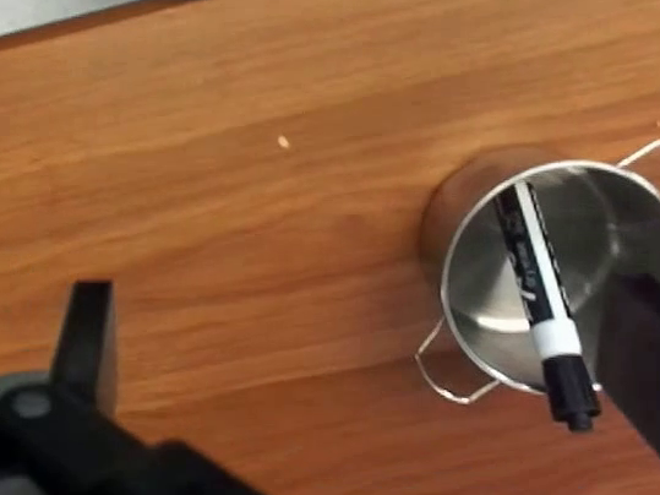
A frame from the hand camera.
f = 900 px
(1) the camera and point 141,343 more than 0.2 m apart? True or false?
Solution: True.
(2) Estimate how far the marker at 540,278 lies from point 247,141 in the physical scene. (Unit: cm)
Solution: Straight line: 14.4 cm.
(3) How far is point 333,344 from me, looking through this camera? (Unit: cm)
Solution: It's 44.9 cm away.
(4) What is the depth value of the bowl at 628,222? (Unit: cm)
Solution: About 42.3 cm.
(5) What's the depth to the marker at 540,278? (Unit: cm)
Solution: 39.3 cm, roughly.
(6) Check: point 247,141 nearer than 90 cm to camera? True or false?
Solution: True.
